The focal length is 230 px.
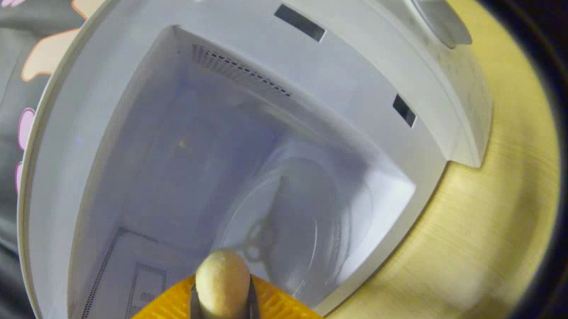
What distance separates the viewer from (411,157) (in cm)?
13.9

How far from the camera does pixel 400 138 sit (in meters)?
0.13

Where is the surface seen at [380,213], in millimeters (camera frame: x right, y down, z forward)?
(79, 45, 165)

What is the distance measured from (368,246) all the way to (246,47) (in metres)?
0.17

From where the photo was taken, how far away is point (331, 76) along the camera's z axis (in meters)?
0.10

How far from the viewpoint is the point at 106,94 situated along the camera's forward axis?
62mm

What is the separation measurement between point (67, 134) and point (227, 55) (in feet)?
0.26

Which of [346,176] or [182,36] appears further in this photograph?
[346,176]

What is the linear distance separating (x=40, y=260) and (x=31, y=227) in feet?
0.08

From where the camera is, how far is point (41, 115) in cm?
4.8

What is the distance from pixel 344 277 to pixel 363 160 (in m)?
0.11

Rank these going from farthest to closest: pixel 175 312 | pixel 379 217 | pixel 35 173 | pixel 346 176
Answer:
1. pixel 346 176
2. pixel 379 217
3. pixel 175 312
4. pixel 35 173

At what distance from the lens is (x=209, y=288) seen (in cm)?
9.3

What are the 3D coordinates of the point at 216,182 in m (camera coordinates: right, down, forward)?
(-0.114, 0.044, 0.372)

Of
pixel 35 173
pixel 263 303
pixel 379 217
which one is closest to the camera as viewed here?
pixel 35 173

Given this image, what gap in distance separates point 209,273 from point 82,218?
0.07 m

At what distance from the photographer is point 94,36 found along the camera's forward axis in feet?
0.17

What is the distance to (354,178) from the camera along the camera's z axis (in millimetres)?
205

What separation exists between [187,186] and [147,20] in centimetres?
33.7

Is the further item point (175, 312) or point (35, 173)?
point (175, 312)

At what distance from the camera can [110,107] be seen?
63 millimetres

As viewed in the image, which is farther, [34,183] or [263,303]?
[263,303]

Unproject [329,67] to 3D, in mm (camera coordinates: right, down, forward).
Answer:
(25, -50, 101)
